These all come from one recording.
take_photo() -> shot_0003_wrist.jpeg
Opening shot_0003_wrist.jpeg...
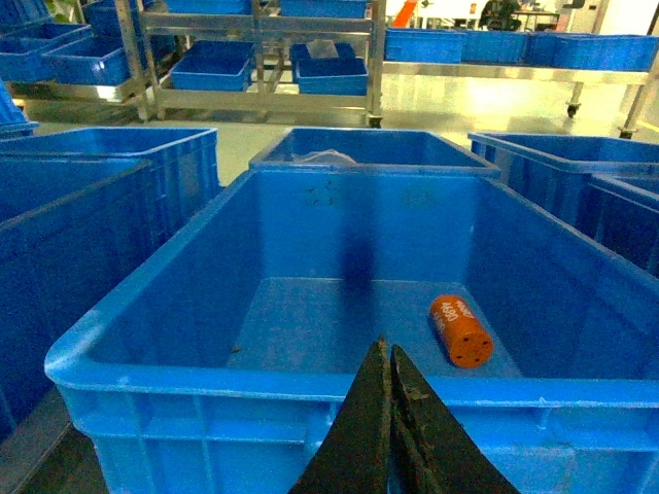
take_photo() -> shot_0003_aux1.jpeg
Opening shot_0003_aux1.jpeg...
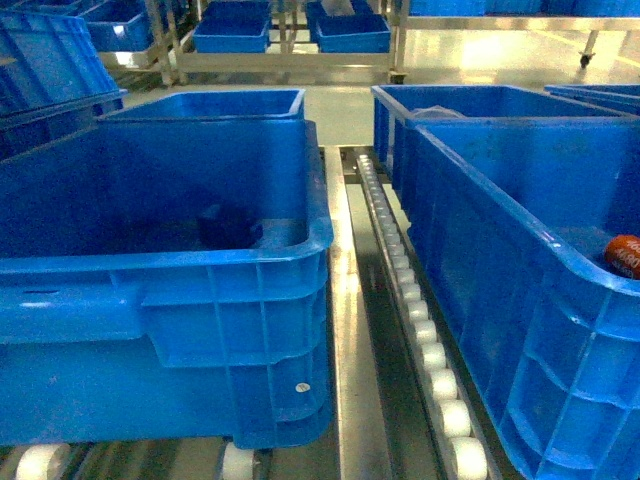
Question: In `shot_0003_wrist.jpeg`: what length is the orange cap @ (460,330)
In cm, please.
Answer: 8.1

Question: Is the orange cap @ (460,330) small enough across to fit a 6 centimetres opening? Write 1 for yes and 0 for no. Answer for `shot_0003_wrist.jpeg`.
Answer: 1

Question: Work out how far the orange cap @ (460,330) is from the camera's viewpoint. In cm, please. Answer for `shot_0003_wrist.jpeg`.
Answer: 41.1

